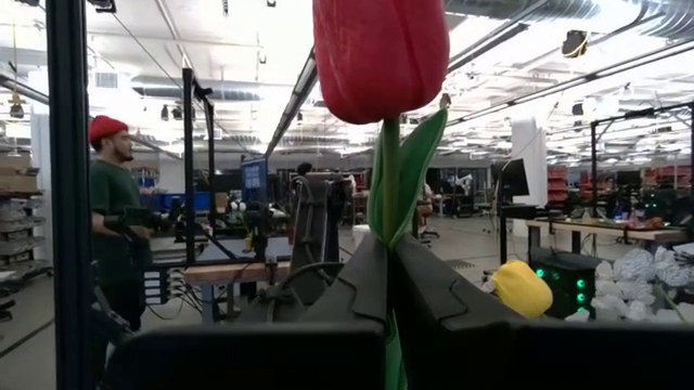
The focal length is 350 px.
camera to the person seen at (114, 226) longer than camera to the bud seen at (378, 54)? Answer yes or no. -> yes
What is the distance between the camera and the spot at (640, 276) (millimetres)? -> That's 208 mm.
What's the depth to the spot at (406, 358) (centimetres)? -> About 7.7 cm from the camera.
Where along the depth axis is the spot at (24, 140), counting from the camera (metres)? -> That's 4.587 m.
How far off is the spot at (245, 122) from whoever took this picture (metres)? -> That's 5.432 m.
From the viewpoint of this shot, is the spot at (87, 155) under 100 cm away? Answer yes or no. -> yes
